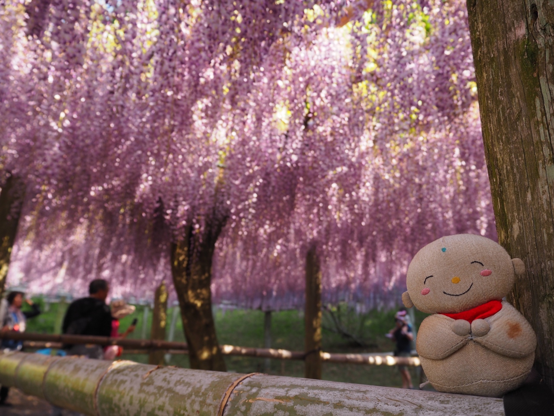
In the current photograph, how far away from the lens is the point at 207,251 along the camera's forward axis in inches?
206

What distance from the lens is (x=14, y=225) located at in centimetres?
502

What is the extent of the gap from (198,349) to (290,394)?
398cm

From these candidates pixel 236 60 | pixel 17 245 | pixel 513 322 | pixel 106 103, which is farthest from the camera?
pixel 17 245

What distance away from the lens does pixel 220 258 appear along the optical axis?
7566mm

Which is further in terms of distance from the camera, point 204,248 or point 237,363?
point 237,363

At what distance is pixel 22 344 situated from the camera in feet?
21.8

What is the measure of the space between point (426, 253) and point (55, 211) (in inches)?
249

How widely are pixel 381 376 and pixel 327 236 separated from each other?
628 cm

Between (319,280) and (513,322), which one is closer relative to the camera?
(513,322)

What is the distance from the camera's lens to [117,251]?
274 inches

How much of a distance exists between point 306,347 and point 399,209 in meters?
2.58

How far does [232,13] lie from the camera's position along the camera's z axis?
2.96 m

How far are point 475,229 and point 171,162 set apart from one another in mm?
4709

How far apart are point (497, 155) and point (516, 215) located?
0.23 metres

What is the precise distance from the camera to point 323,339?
14562 mm

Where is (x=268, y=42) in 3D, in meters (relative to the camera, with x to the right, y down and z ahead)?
(-0.07, -1.35, 3.21)

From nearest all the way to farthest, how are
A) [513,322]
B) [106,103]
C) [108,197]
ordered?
[513,322] < [106,103] < [108,197]

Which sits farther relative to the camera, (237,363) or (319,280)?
(237,363)

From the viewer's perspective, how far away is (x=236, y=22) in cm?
315

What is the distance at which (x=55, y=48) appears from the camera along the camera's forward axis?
14.0 ft

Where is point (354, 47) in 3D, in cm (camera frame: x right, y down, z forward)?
(78, -162, 398)

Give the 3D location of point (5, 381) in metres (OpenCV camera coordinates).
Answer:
(-2.67, 1.71, 3.87)
